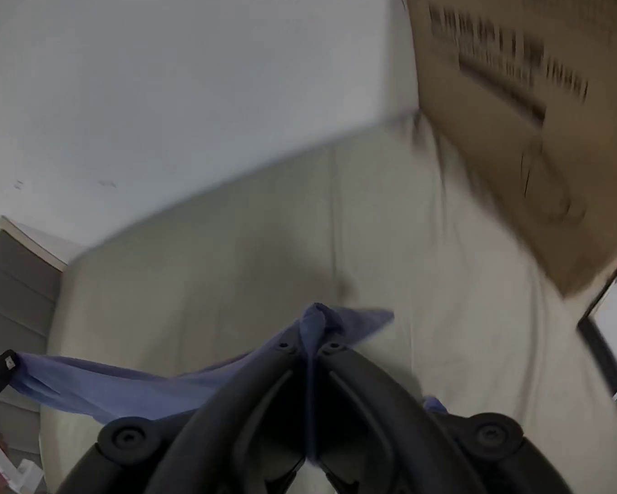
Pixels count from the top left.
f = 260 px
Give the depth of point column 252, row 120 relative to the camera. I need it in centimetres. Around 56.6 cm.
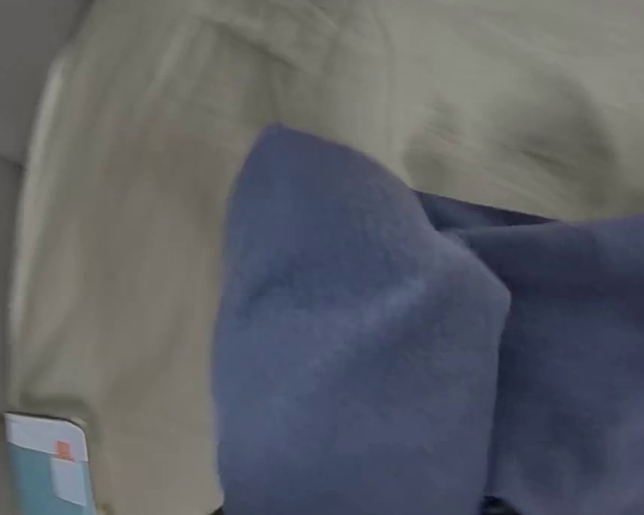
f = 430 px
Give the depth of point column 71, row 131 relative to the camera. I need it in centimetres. Around 24.7 cm.
